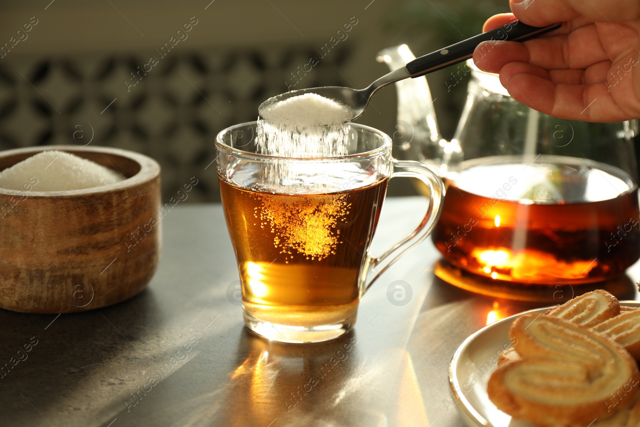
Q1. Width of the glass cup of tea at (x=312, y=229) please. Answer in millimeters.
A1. Looks like 83 millimeters.

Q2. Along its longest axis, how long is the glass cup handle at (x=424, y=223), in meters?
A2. That's around 0.066 meters.

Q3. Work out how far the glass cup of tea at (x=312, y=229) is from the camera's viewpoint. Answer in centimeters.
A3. The glass cup of tea at (x=312, y=229) sits about 44.5 centimeters away.

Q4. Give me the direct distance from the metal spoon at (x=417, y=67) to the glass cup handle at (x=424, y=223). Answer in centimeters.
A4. About 7.4 centimeters, straight-line.

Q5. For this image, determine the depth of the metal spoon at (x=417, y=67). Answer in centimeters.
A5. I'd estimate 46.6 centimeters.

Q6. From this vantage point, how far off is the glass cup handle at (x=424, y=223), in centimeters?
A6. Somewhere near 47.9 centimeters.

